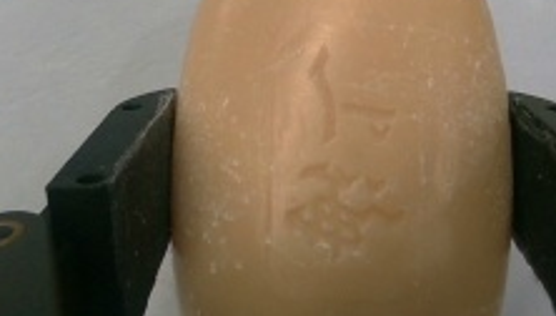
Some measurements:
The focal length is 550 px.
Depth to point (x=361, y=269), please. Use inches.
Somewhere near 3.1 inches.
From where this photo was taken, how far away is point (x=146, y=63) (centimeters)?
It's 13.7 centimeters away.
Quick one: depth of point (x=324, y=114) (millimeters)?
Approximately 82 millimeters.
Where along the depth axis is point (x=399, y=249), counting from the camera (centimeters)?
Estimated at 8.0 centimeters.
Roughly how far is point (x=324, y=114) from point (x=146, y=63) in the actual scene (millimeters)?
Roughly 70 millimeters.
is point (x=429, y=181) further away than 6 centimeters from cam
yep
